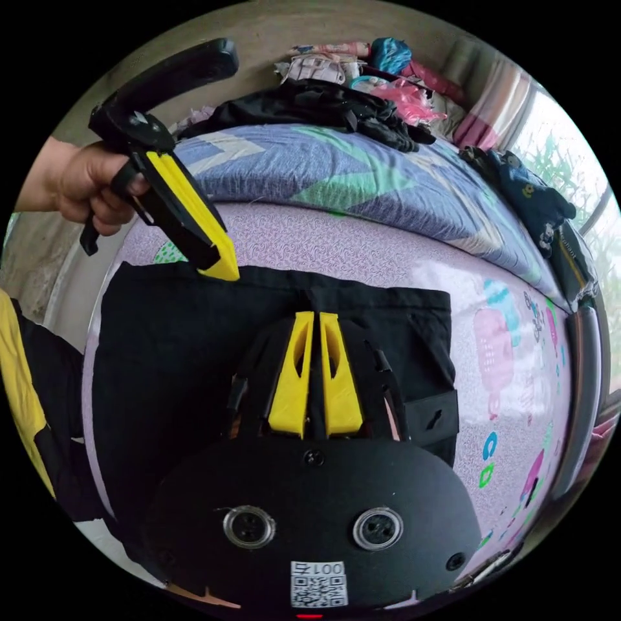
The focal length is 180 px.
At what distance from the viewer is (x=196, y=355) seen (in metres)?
0.129

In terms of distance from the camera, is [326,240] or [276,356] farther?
[326,240]

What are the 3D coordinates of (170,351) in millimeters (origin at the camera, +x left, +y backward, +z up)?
(122, -125, -29)

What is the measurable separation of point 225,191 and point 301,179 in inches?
3.95

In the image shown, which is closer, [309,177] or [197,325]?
[197,325]

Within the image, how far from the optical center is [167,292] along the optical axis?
140 mm

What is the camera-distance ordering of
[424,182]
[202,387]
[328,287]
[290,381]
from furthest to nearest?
[424,182], [328,287], [202,387], [290,381]

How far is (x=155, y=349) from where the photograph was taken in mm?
122

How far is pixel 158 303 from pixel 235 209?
0.147 m

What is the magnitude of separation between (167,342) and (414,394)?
224mm

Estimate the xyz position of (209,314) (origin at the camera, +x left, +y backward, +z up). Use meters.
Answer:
(0.088, -0.141, 0.003)

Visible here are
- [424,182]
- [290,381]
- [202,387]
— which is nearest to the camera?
[290,381]

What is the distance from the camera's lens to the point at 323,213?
8.34 inches

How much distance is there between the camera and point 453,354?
0.524 feet

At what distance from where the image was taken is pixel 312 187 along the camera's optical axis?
0.627 ft

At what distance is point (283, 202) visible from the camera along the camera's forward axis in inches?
8.17

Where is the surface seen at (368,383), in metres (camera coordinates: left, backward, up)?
(-0.023, -0.072, -0.028)

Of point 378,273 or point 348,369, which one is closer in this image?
point 348,369

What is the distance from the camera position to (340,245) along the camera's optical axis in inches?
7.66

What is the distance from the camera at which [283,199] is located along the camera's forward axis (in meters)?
0.204

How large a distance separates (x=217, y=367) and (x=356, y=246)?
0.187 meters

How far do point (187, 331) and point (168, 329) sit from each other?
2.1 centimetres

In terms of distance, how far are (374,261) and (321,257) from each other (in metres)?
0.062
